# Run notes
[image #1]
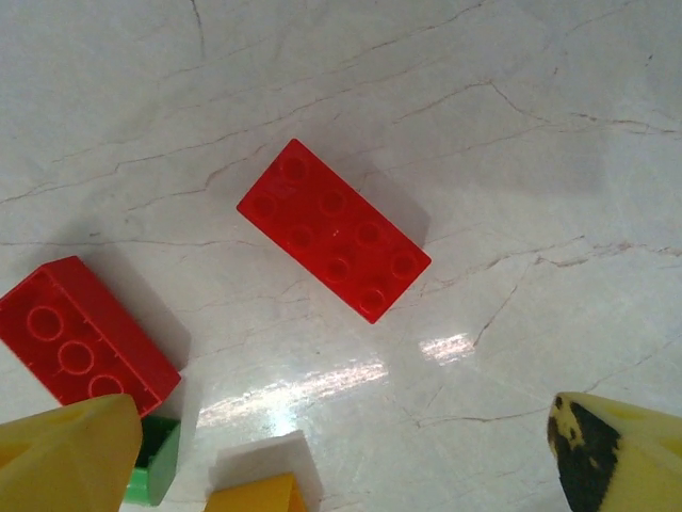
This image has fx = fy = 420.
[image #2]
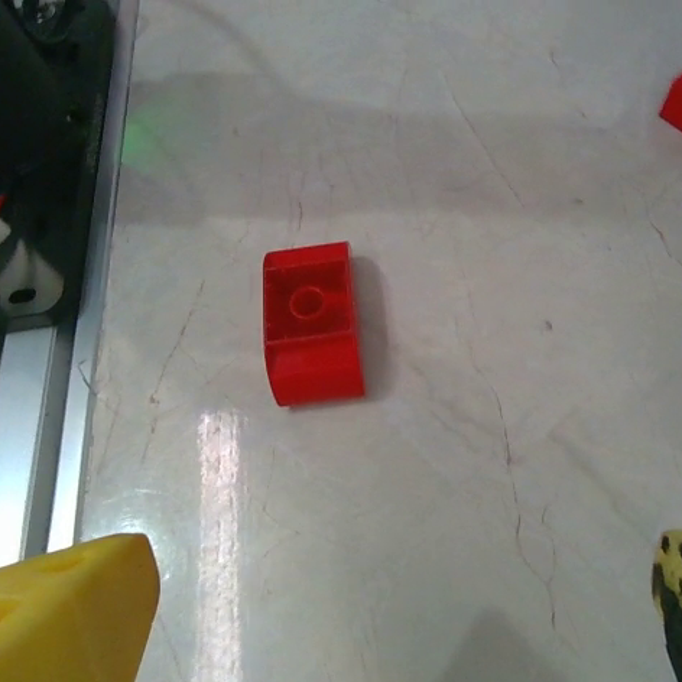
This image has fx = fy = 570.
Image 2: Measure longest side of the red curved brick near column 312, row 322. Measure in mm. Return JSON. {"answer_mm": 60}
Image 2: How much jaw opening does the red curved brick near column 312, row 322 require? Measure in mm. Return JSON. {"answer_mm": 33}
